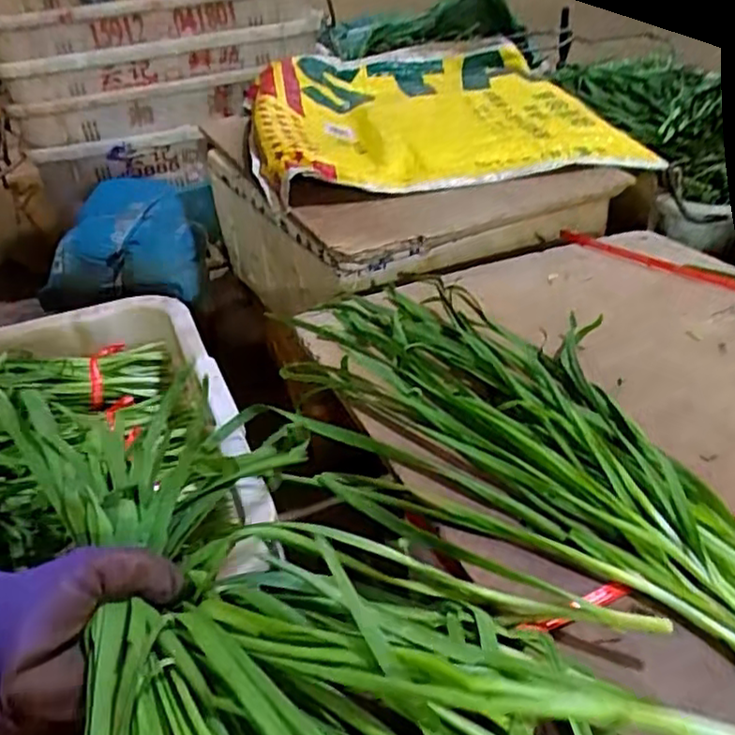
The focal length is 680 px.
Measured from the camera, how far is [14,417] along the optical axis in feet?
1.377

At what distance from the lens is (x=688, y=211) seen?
1004 millimetres

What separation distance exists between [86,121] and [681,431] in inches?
49.63

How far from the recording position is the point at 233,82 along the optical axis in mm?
1559

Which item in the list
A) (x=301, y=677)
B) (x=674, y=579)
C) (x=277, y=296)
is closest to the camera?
(x=301, y=677)

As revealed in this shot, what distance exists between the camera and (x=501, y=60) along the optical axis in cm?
149.7

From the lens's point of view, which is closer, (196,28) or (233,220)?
(233,220)

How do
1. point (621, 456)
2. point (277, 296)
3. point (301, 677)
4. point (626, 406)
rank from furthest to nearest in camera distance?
point (277, 296), point (626, 406), point (621, 456), point (301, 677)

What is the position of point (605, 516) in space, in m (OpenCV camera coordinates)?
(0.169, 0.106, 0.482)

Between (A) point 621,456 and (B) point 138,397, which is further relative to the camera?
(B) point 138,397

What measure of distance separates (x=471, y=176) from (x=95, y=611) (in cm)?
78.2

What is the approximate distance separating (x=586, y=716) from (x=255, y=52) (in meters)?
1.708

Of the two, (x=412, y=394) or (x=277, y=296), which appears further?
(x=277, y=296)

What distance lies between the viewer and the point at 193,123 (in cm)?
142.5

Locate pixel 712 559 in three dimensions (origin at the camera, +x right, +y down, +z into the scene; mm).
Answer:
(224, 124, 440)

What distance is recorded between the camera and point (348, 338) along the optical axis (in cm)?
72.1

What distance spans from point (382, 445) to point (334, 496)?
0.067 meters

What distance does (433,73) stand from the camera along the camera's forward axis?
4.799ft

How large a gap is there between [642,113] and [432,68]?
1.542 feet

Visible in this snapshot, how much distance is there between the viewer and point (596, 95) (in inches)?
53.11

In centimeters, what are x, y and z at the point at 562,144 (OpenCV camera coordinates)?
(30.6, -35.0, 106.6)

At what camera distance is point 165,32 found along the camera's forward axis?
1513mm

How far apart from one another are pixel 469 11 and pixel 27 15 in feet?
4.108
